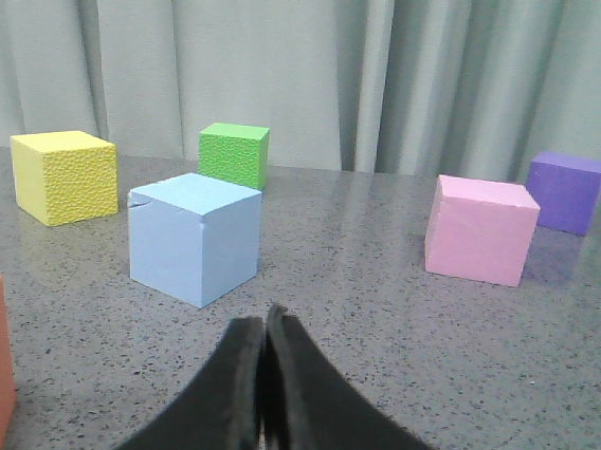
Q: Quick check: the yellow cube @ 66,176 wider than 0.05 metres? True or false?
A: true
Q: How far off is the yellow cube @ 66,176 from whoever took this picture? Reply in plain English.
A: In camera coordinates, the yellow cube @ 66,176 has a depth of 0.402 metres.
